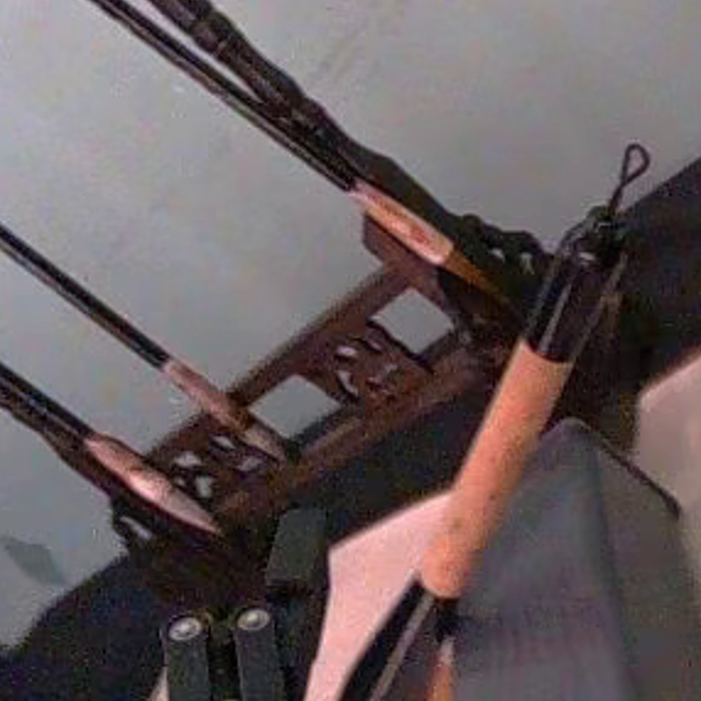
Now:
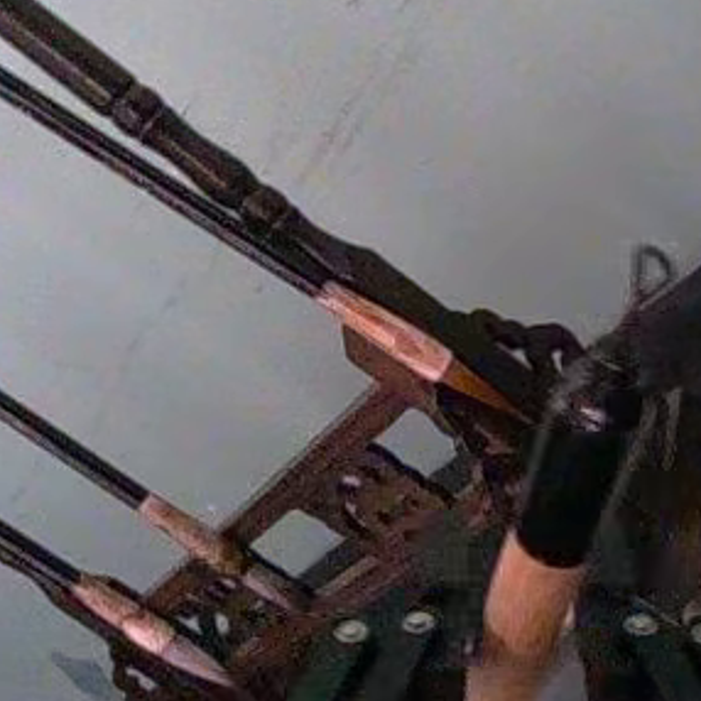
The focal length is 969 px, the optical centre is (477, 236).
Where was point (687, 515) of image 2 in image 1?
[622, 384]
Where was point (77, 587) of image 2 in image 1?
[89, 441]
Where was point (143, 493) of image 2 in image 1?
[165, 356]
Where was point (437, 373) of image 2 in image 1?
[440, 258]
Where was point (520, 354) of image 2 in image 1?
[498, 252]
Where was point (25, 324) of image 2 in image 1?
[15, 220]
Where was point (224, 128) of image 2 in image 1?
hidden
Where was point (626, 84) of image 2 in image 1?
[589, 41]
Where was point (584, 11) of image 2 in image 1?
out of view
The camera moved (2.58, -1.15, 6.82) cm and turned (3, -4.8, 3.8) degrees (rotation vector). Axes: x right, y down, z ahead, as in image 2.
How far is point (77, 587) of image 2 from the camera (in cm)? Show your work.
Match in image 1: (89, 441)
Lens distortion: small
With the camera's turn undone = (89, 441) rotated by (-3, 4.8, -3.8) degrees = (192, 510)
Disparity in x = 192 - 77 = 115 px
Pixels from centre = 192 - 477 = -285 px
Depth = (focal length * move right - pixels from centre * move ahead) / disparity = (969 * 2.58 - (-285) * 6.82) / 115 = (2500.02 - (-1943.7)) / 115 = 4443.72 / 115 = 38.6 cm
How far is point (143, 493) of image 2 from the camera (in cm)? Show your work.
Match in image 1: (165, 356)
Lens distortion: small
With the camera's turn undone = (165, 356) rotated by (-3, 4.8, -3.8) degrees = (260, 422)
Disparity in x = 260 - 143 = 117 px
Pixels from centre = 260 - 477 = -217 px
Depth = (focal length * move right - pixels from centre * move ahead) / disparity = (969 * 2.58 - (-217) * 6.82) / 117 = (2500.02 - (-1479.94)) / 117 = 3979.96 / 117 = 34.0 cm
